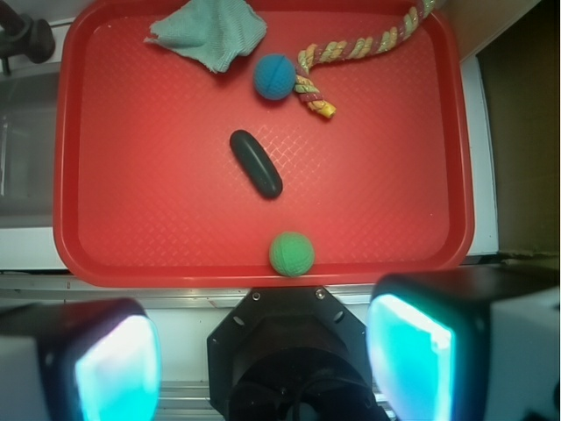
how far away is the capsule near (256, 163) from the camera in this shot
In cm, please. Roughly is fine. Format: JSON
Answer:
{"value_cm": 27}
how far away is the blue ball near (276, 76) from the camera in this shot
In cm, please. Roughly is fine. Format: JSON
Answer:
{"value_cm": 26}
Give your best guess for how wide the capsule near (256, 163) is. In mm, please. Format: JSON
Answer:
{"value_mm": 25}
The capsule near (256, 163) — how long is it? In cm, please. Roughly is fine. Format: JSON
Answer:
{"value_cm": 7}
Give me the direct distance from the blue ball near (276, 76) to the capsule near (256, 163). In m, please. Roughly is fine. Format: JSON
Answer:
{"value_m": 0.08}
